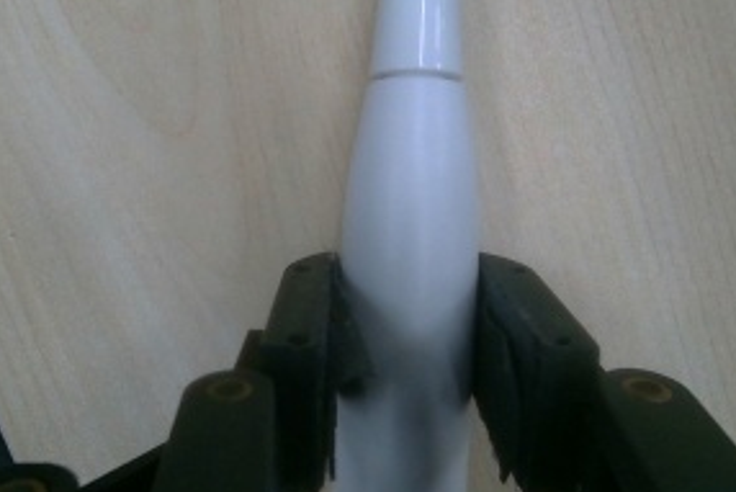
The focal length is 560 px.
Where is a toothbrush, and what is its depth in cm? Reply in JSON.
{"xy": [410, 197], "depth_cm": 8.1}
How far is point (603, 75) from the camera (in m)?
0.11
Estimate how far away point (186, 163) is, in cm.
11.4
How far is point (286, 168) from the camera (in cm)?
11.3
